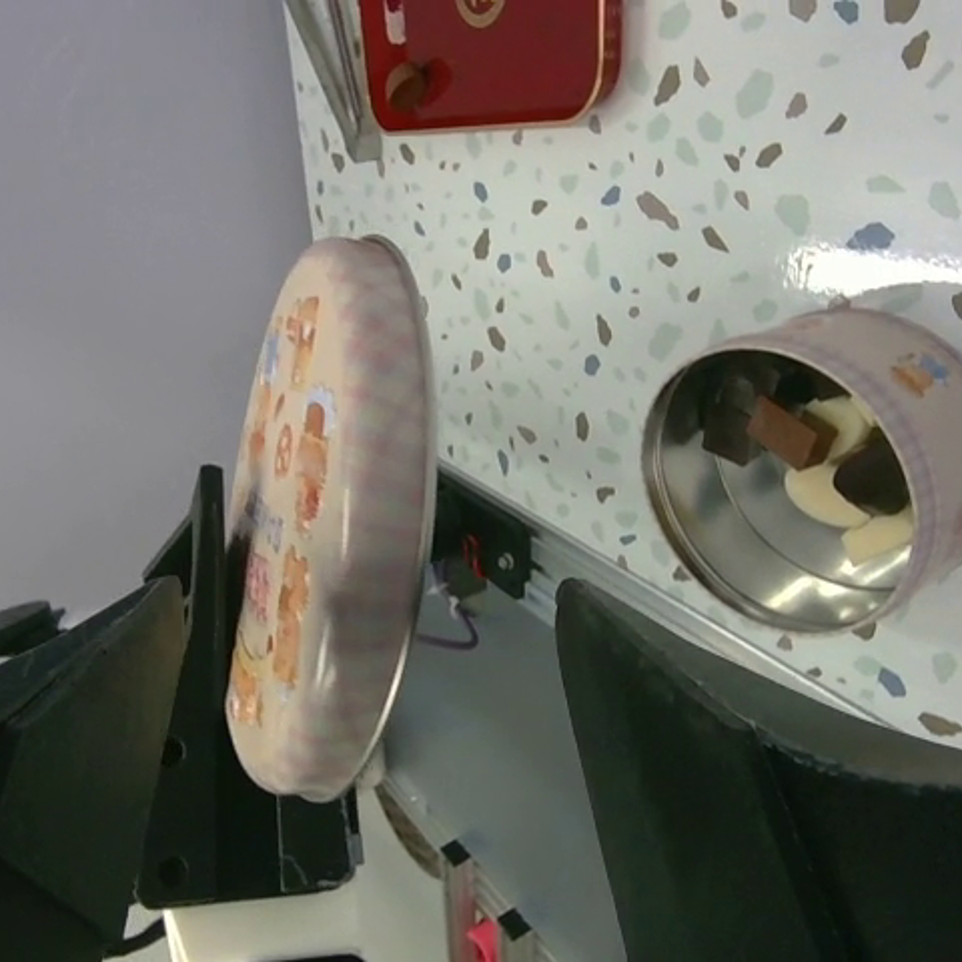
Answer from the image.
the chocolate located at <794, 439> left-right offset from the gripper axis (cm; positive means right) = +18.7
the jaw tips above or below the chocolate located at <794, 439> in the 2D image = below
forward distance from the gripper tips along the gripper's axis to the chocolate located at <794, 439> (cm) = 15.9
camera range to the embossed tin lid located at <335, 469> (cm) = 14.3
